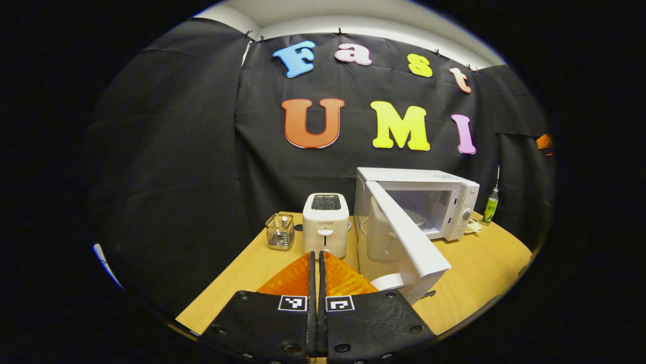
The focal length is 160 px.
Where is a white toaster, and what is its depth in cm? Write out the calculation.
Pixel: (326, 222)
Edge pixels: (303, 225), (350, 225)
Size in the image = 350 − 303 = 47 px
True size ≈ 11.7 cm
Distance from the camera = focal length × true size ÷ size in the image = 160 × 11.7 ÷ 47 = 39.8 cm
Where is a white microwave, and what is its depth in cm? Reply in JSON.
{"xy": [454, 194], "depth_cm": 38.3}
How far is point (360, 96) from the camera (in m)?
0.70
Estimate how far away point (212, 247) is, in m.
0.57
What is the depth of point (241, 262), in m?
0.36
